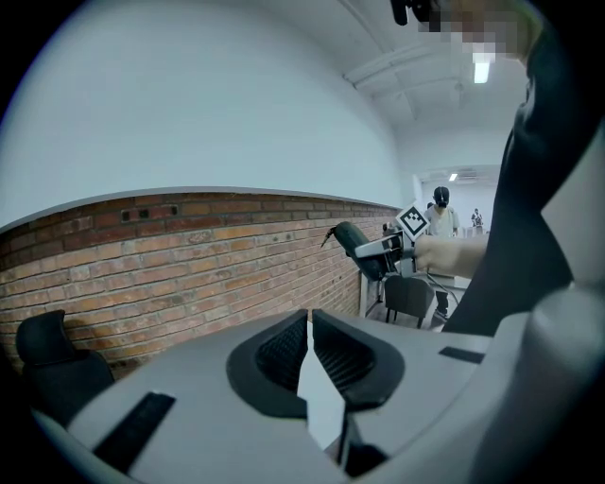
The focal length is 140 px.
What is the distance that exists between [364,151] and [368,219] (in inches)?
28.46

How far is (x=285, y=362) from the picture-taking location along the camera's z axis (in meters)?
0.075

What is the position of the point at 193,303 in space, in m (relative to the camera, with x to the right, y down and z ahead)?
(-0.472, 0.266, 0.488)

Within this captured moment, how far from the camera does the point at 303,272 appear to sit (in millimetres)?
907

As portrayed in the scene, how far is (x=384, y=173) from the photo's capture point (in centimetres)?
153.4

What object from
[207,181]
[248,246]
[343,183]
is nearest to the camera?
[207,181]

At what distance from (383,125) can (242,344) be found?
273.0cm

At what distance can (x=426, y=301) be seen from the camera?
2.997ft

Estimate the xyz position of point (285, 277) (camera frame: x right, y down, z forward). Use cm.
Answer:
(-11.4, 21.1, 81.1)

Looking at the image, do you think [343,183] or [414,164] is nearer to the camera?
[343,183]

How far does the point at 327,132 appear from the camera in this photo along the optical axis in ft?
2.584

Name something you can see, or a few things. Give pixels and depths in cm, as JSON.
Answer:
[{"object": "case", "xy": [350, 235], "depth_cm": 32.3}]

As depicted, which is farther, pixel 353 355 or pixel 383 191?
pixel 383 191

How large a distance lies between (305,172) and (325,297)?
900 millimetres

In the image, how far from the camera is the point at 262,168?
0.528 meters

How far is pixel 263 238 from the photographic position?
70.9 centimetres

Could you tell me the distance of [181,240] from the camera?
0.460 metres

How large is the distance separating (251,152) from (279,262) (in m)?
0.553
